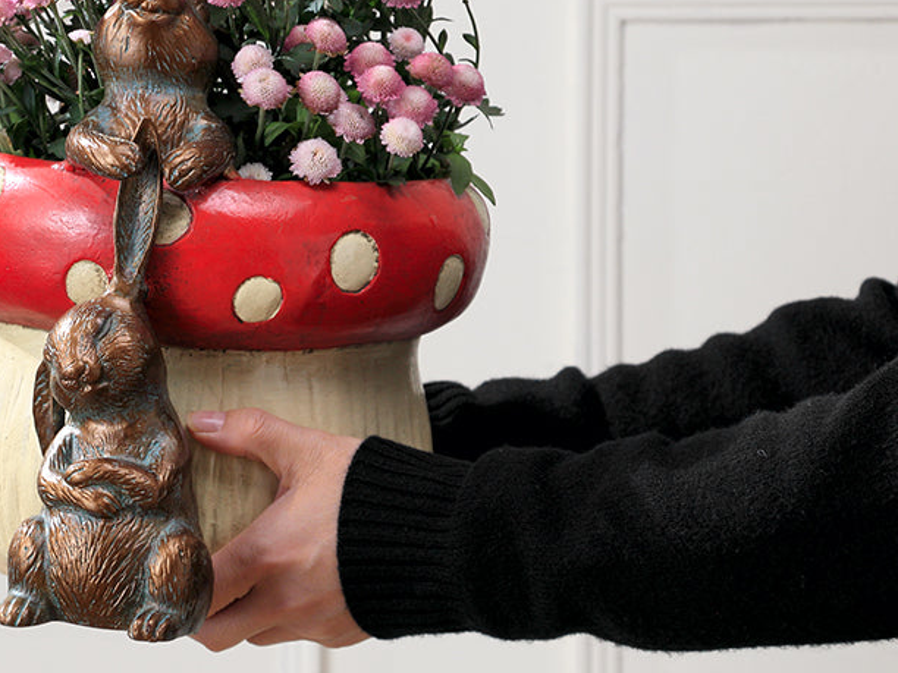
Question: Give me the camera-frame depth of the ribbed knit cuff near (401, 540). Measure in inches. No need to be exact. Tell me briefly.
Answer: Roughly 37 inches.

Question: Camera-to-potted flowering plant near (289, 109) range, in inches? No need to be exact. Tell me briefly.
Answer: Roughly 36 inches.

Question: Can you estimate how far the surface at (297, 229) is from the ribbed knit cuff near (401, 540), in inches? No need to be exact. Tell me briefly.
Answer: Approximately 6 inches.

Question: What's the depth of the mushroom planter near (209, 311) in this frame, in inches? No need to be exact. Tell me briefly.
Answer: 35 inches, roughly.

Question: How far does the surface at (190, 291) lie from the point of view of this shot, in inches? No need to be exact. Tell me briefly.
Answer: About 35 inches from the camera.

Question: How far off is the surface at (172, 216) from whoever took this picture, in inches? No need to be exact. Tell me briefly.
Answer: Roughly 35 inches from the viewpoint.

